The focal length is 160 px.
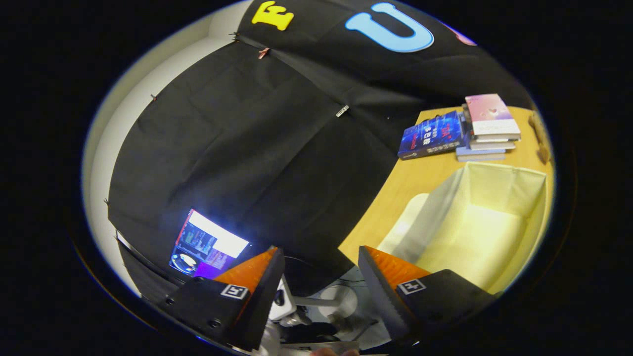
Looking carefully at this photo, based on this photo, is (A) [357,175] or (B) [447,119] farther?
(A) [357,175]

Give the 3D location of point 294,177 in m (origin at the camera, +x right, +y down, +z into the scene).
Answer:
(-0.133, -0.040, 0.796)

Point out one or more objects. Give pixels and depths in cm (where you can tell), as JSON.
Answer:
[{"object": "pale storage box", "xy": [494, 222]}, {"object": "lit screen", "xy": [207, 244], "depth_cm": 55.7}, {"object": "wooden table", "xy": [420, 178], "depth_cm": 47.2}, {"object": "blue book", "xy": [432, 136], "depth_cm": 44.3}]

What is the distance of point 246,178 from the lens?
696 millimetres

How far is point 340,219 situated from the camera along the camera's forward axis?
92.5 centimetres

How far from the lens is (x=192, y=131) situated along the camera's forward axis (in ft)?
1.833

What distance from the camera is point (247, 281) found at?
0.247 feet

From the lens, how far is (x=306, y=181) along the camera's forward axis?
823 mm

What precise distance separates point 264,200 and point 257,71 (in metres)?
0.823

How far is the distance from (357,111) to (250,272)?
1.001 meters

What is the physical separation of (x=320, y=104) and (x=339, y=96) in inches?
5.34

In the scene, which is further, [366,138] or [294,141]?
[366,138]

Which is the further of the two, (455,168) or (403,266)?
(455,168)

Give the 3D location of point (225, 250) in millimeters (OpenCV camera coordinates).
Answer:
(-442, 354, 597)

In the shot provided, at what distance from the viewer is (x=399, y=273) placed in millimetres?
80

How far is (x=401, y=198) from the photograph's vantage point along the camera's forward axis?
1.618 ft

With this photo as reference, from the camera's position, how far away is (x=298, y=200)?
32.20 inches

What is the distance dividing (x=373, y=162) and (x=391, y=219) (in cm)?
57.4
